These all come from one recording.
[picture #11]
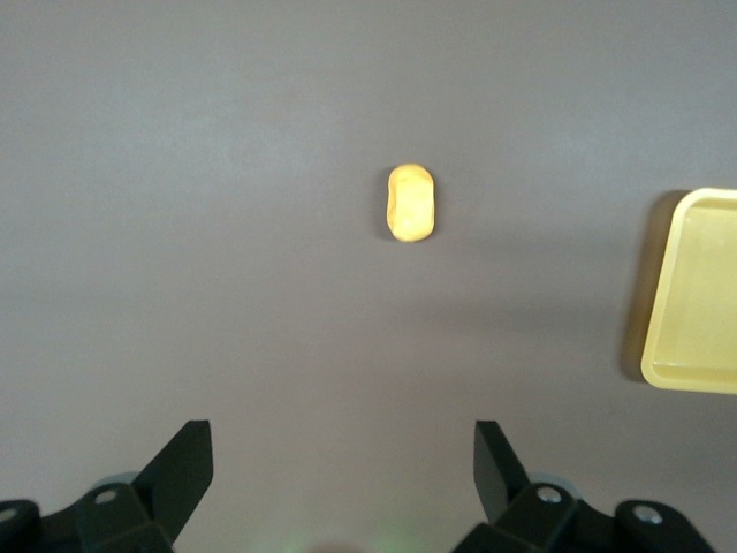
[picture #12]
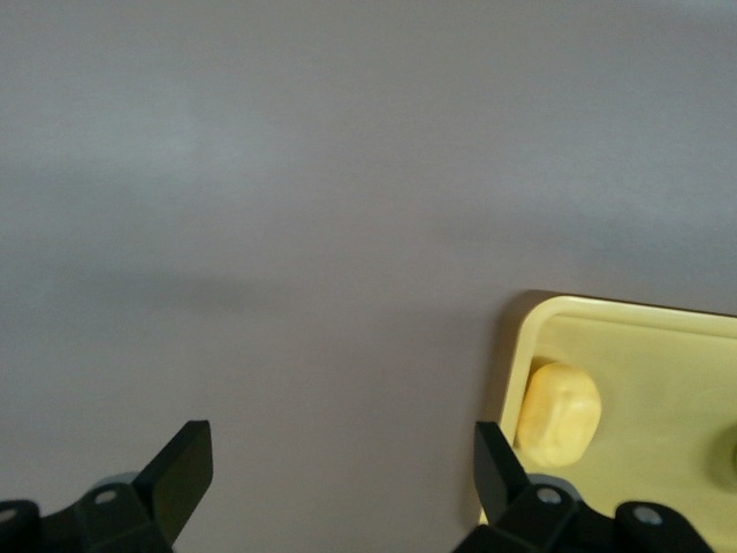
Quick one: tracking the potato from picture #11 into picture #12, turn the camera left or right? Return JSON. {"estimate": "right"}
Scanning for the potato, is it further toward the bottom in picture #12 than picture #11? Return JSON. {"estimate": "yes"}
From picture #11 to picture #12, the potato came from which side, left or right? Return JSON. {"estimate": "left"}
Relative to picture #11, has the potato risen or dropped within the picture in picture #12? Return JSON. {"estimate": "dropped"}
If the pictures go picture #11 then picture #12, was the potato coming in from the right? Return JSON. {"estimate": "no"}
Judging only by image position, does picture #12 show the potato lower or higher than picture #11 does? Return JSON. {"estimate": "lower"}
